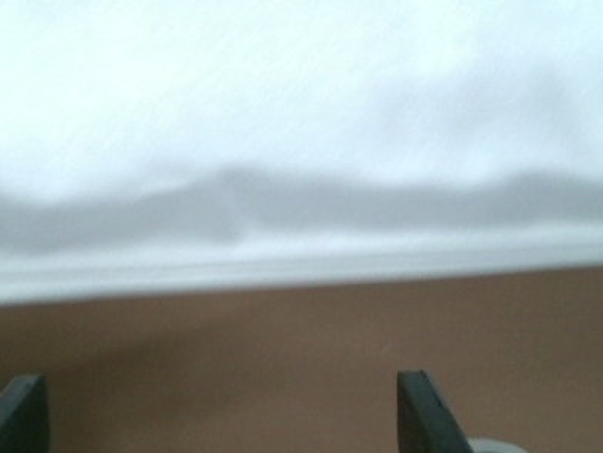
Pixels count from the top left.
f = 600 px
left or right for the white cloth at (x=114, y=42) left
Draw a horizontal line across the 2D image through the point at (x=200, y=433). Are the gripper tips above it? yes
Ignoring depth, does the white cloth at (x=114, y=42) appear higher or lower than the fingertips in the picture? higher
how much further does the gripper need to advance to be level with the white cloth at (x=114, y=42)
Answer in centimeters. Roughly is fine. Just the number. 12
